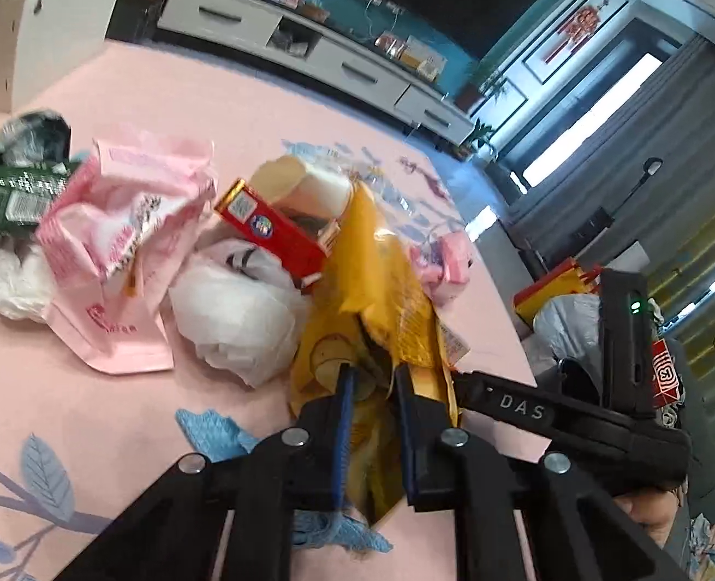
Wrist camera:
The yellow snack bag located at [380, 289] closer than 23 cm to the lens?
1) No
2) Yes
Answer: 2)
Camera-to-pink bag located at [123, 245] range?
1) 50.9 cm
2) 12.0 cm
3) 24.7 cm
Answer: 2)
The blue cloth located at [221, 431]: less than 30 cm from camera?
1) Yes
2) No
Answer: 1)
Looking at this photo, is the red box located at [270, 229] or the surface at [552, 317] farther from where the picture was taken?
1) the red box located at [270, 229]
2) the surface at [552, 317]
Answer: 2)
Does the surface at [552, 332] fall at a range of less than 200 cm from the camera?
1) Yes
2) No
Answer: 1)
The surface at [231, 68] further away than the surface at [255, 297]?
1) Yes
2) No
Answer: 1)
